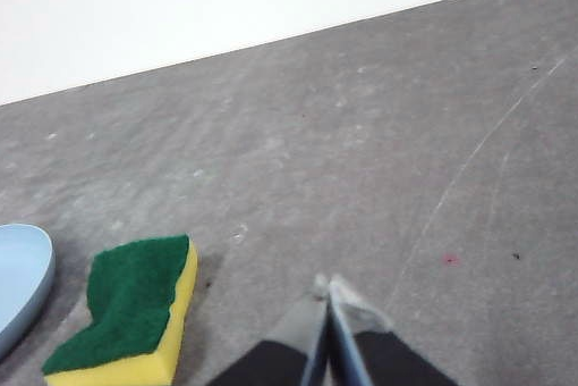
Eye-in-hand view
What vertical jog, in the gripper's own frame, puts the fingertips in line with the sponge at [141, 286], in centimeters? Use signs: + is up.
-8.9
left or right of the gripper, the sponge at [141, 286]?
left
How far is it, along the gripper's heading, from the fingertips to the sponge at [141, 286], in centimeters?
14.9
